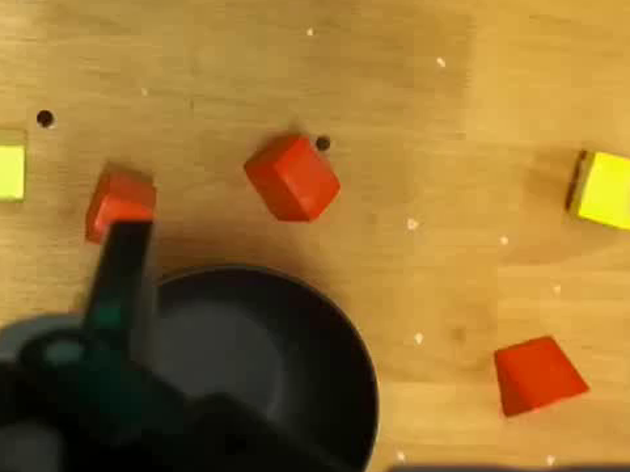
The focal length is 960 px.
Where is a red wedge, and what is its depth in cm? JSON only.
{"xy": [537, 375], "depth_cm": 58.8}
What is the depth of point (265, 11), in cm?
54.2
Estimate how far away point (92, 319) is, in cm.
12.3
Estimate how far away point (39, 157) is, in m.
0.53
